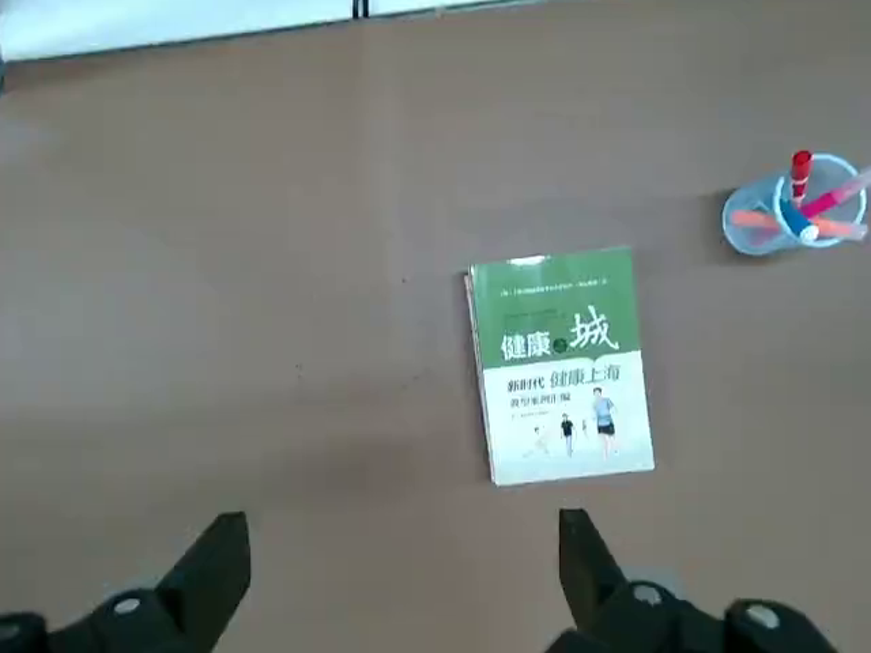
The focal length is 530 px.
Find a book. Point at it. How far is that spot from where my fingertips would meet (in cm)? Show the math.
Where the fingertips would meet: pixel (408, 513), depth ~ 15.6 cm
Book: pixel (554, 319), depth ~ 56.3 cm
Forward = object depth - fingertip depth = 56.3 - 15.6 = 40.7 cm
Right of the fingertips ~ 13.4 cm
Down from the fingertips ~ -6.5 cm
Distance = sqrt(forward**2 + right**2 + down**2) = sqrt(40.7**2 + 13.4**2 + (-6.5)**2) = 43.3 cm
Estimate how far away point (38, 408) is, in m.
0.61
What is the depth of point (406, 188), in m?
0.60
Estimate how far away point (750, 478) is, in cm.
60.8
